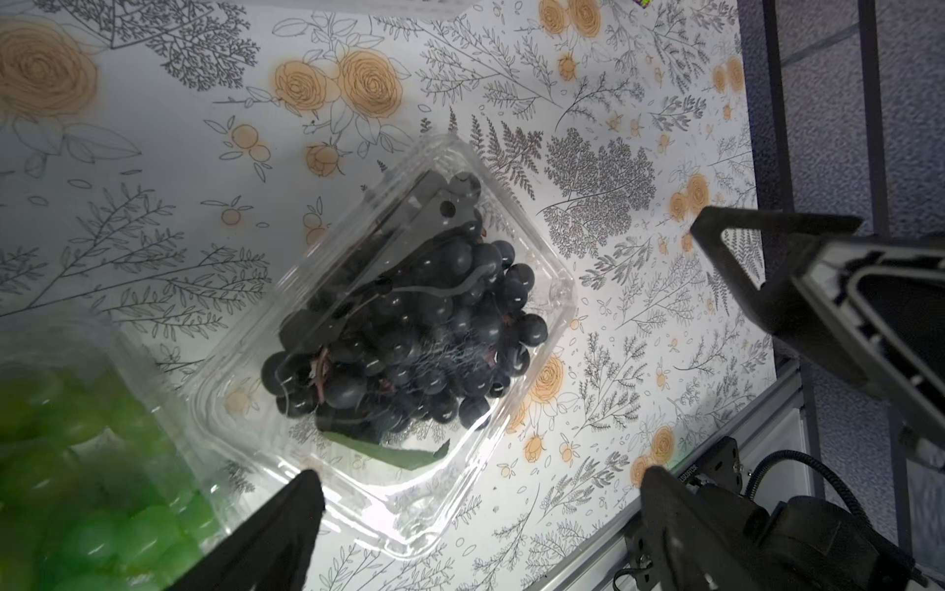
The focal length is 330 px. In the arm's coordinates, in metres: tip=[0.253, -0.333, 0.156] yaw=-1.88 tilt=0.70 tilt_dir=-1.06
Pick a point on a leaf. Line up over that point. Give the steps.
Leaf: pixel (106, 144)
Going straight down, the gripper lands at: (373, 381)
Error right in the image ≈ -0.123 m
Error up in the image ≈ 0.119 m
Image right, in the arm's axes = (cos(yaw), sin(yaw)) = (cos(-1.88), sin(-1.88)) = (-0.304, -0.953)
Image up, in the arm's axes = (-sin(yaw), cos(yaw)) = (0.953, -0.304)
Move = error right * image right + error up * image up = -0.123 * (-0.304, -0.953) + 0.119 * (0.953, -0.304) = (0.151, 0.081) m
Target = tip + move = (0.253, -0.333) + (0.151, 0.081) = (0.404, -0.252) m
Length of the move = sqrt(0.151^2 + 0.081^2) = 0.171 m
Lined up to begin with (within 0.02 m)? 0.171 >= 0.02, so no
